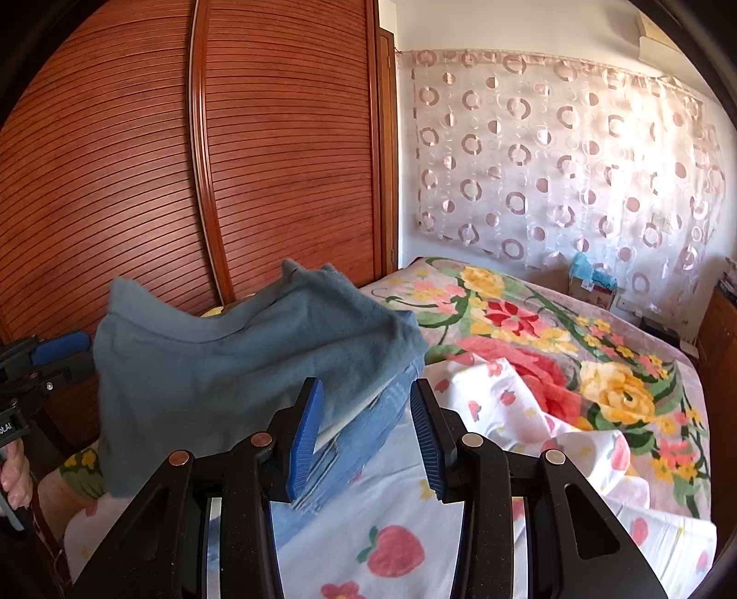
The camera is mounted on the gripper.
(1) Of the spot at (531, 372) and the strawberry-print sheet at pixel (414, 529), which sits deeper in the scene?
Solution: spot at (531, 372)
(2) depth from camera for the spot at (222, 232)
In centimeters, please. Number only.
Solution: 67.5
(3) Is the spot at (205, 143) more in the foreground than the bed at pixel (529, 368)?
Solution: Yes.
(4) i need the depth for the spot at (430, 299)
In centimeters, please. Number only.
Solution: 98.6
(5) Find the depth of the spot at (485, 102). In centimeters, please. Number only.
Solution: 131.9
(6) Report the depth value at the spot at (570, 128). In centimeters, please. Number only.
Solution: 107.4
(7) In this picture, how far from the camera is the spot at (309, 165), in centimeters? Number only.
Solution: 80.8
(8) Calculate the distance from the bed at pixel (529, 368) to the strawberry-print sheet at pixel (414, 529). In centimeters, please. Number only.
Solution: 62.4
